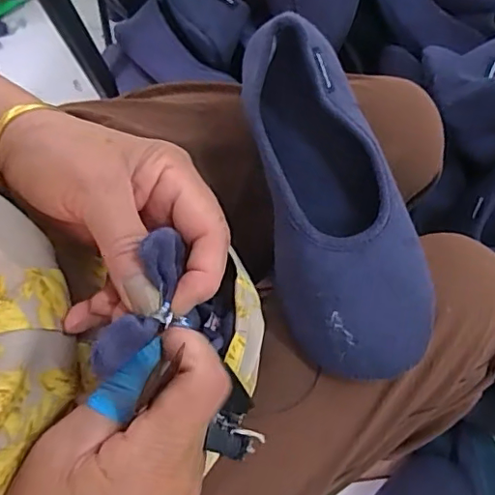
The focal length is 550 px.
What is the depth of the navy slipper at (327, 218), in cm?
34.9
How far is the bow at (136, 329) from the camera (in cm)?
23.6
